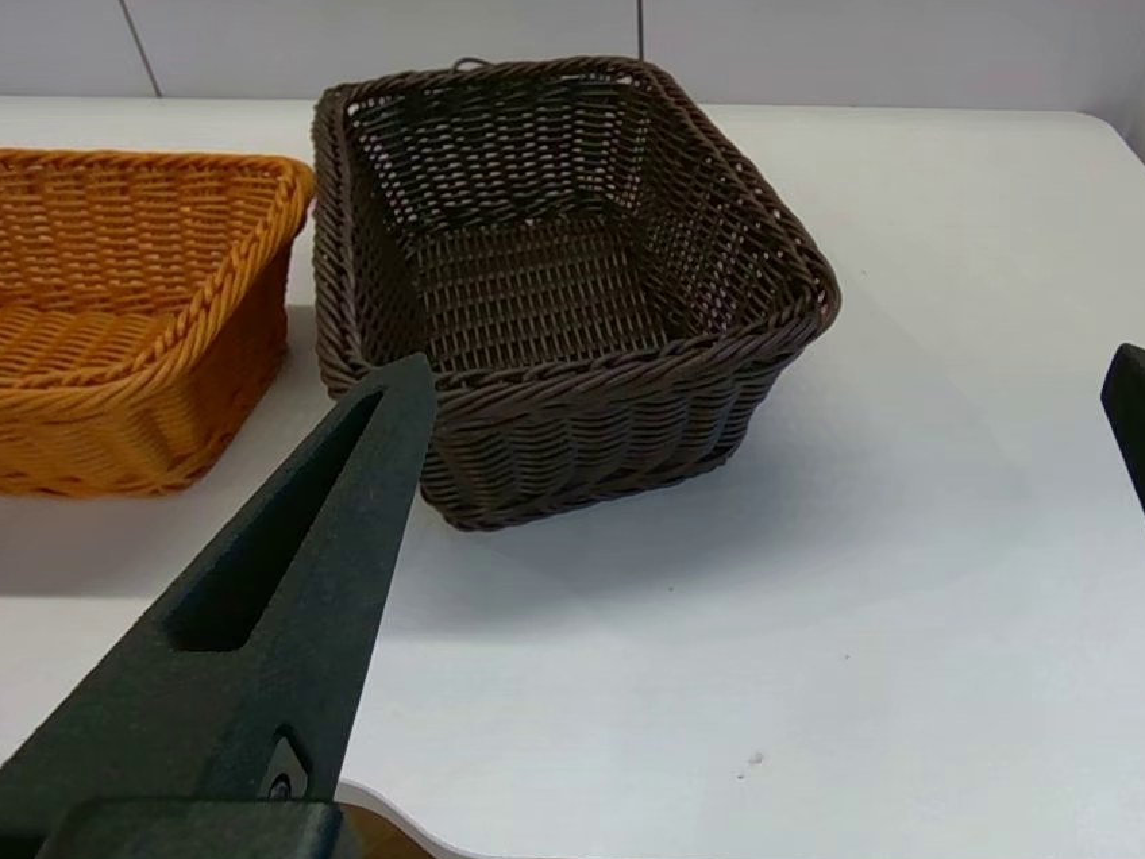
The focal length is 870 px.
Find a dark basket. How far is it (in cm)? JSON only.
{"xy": [558, 274], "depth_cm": 51.0}
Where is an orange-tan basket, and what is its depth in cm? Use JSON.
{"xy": [37, 315], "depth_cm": 48.2}
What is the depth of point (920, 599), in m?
0.336
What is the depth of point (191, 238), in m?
0.468
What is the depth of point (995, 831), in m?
0.267
